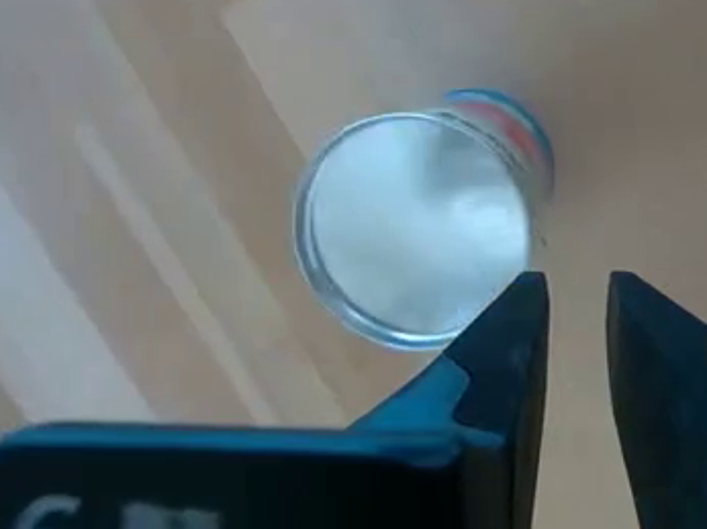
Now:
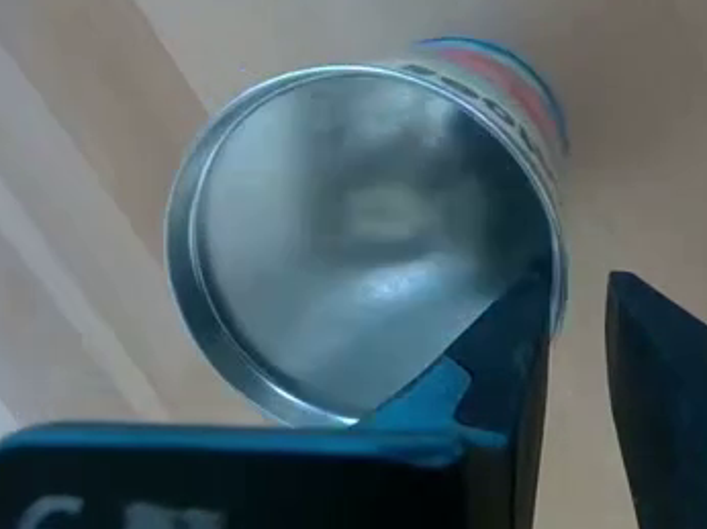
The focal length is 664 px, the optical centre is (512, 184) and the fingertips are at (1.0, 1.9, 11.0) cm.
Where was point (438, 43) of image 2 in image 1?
[461, 95]
